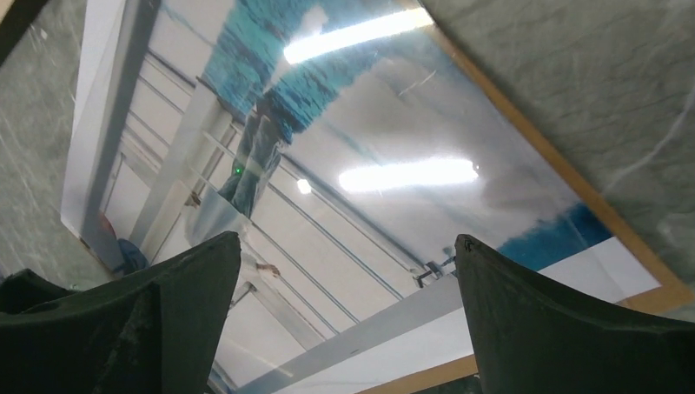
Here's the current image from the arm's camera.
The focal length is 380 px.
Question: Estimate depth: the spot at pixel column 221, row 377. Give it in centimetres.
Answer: Approximately 38.4 centimetres.

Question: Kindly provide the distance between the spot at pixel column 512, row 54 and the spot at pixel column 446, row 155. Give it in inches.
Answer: Approximately 1.9 inches.

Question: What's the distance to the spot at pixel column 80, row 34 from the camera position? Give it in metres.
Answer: Approximately 0.250 metres.

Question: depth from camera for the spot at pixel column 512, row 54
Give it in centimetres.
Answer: Approximately 13.5 centimetres.

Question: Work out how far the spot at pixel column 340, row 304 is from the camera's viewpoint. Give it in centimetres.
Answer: Approximately 24.3 centimetres.

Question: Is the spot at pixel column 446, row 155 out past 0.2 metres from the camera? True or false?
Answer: False.

